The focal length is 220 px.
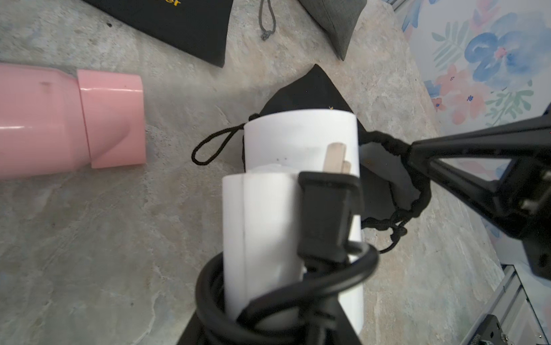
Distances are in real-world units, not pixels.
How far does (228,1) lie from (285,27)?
4.03 inches

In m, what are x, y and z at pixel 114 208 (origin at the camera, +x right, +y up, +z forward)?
(-0.133, -0.028, 0.180)

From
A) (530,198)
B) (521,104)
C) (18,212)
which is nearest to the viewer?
(530,198)

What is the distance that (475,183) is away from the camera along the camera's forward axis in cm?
15.0

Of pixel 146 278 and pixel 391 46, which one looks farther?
pixel 391 46

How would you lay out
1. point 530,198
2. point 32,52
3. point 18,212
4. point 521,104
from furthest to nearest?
point 521,104
point 32,52
point 18,212
point 530,198

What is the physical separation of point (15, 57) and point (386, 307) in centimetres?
46.4

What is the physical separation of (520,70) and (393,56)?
0.263 m

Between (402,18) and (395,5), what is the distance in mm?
42

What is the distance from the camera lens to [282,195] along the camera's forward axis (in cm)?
6.8

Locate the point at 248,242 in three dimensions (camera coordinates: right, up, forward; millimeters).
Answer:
(-8, -20, 68)

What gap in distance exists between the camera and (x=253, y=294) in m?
0.066

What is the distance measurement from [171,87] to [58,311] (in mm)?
197

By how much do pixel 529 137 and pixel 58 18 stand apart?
361 millimetres

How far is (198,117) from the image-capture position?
0.792 feet

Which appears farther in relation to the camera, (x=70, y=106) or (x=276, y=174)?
(x=70, y=106)

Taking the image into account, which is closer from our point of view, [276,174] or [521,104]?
[276,174]

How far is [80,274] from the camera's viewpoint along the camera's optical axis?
15.8 cm

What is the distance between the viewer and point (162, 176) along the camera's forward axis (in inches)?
8.10

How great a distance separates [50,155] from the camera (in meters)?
0.132

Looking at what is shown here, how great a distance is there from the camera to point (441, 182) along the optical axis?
0.162m

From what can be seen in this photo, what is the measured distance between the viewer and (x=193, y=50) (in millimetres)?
252

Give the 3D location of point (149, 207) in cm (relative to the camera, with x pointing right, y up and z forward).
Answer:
(-11.1, -2.8, 19.3)
